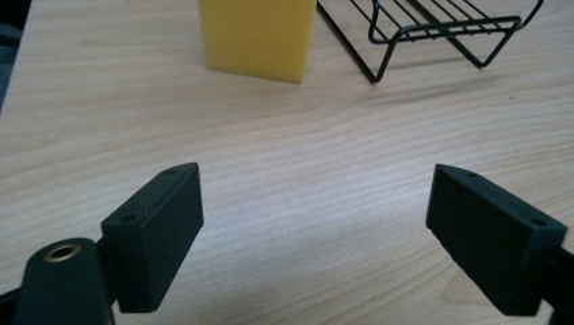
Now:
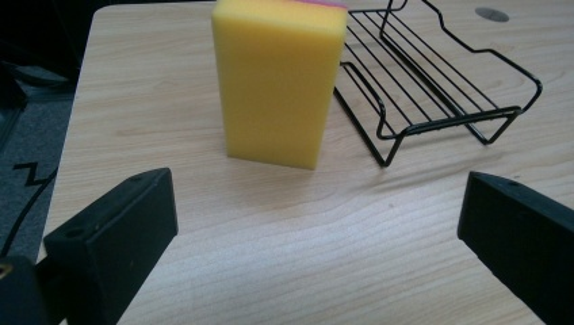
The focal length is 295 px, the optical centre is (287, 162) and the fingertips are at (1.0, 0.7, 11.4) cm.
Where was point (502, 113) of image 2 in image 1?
[500, 25]
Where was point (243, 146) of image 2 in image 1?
[222, 57]
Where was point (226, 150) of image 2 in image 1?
[205, 63]
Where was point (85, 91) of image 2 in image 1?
[43, 2]
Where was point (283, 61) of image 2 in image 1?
out of view
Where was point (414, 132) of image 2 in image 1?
[407, 37]
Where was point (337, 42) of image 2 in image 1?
out of view
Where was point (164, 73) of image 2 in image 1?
out of view
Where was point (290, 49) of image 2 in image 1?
out of view
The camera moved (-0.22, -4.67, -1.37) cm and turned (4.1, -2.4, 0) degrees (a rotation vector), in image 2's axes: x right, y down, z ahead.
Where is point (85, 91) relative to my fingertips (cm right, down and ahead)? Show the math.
Same point in image 1: (43, 2)
Lens distortion: small
Corrected for the turn = (43, 2) rotated by (-4.1, 2.4, 0) degrees = (71, 33)
Parallax in y = 33 - 91 = -58 px
Pixels from centre = 33 - 162 = -129 px
Depth = (focal length * move down - pixels from centre * move ahead) / parallax = (295 * (-4.67) - (-129) * (-1.37)) / (-58) = (-1377.65 - 176.73) / (-58) = -1554.38 / (-58) = 26.8 cm
Right of the camera ~ -18.5 cm
Down from the camera ~ -6.6 cm
Offset = (right, down, depth) - fingertips = (-18.5, -6.6, 26.8) - (1.0, 0.7, 11.4) = (-19.5, -7.3, 15.4) cm
Between the fingers? no
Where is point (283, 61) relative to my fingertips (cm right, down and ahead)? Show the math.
Same point in image 1: out of view, so can't triangulate
Depth by eye ~ 15.9 cm
Right of the camera = (x - centre x) * depth / focal length = (283 - 287) * 15.9 / 295 = -0.2 cm
Down from the camera = (y - centre y) * depth / focal length = (61 - 162) * 15.9 / 295 = -5.4 cm
Offset = (right, down, depth) - fingertips = (-0.2, -5.4, 15.9) - (1.0, 0.7, 11.4) = (-1.2, -6.1, 4.5) cm
Between the fingers? no
